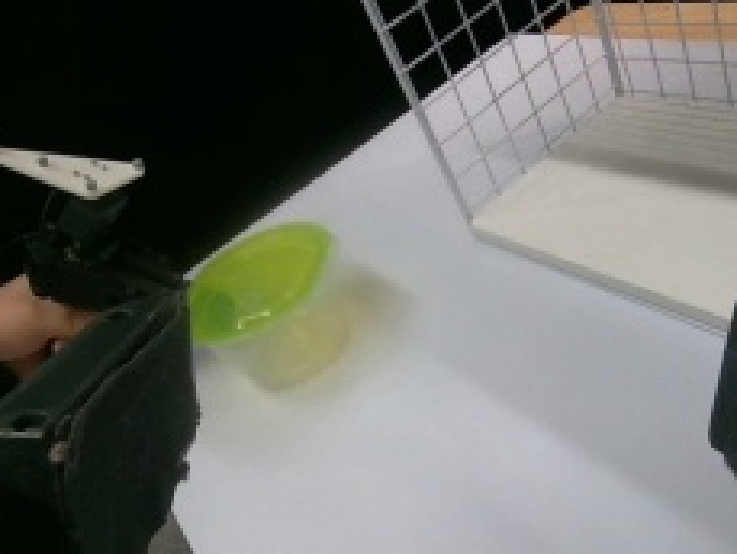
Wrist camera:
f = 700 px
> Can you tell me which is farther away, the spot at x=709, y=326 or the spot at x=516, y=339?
spot at x=516, y=339
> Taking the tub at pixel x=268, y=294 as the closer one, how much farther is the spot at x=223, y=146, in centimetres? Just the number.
79.1
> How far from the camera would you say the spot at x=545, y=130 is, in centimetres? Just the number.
52.6
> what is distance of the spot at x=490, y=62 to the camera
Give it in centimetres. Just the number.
67.3
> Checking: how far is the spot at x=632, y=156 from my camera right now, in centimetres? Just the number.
43.1
